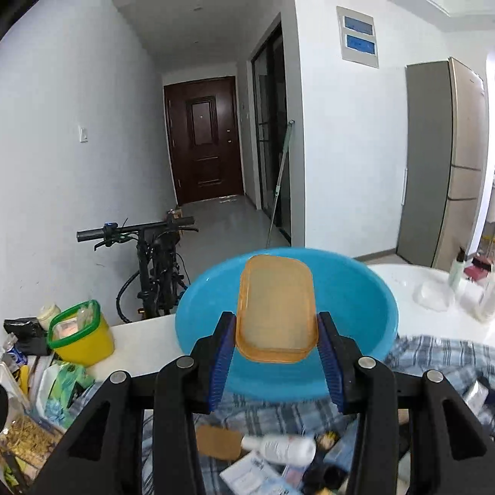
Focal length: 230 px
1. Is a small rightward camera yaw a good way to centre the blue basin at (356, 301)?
Yes.
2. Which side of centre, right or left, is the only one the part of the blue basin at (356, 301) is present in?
Right.
